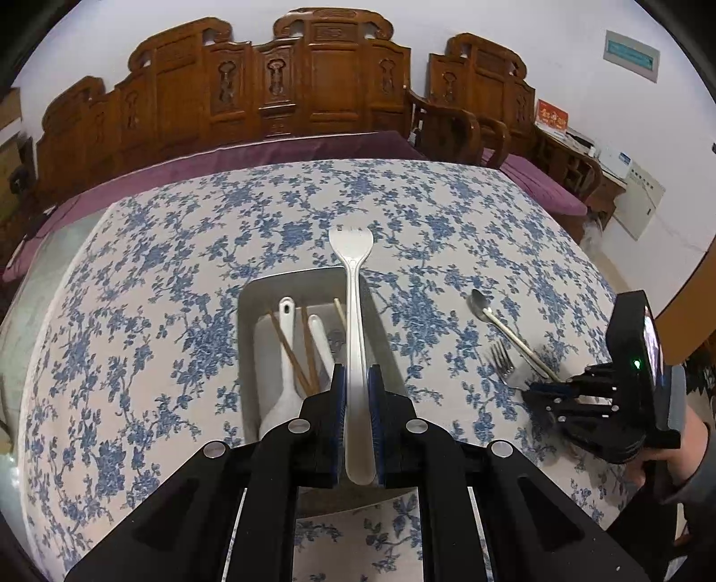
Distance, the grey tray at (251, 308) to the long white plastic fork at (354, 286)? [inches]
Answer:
around 6.0 inches
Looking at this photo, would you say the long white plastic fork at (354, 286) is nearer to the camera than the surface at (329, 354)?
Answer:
yes
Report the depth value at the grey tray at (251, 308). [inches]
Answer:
around 10.2 inches
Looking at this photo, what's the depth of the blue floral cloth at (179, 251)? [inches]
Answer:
around 13.8 inches
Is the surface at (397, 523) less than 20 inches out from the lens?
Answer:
yes
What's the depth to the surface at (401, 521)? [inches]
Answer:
around 6.8 inches
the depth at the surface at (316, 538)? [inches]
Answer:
around 6.2 inches
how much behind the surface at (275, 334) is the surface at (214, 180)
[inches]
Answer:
around 8.7 inches
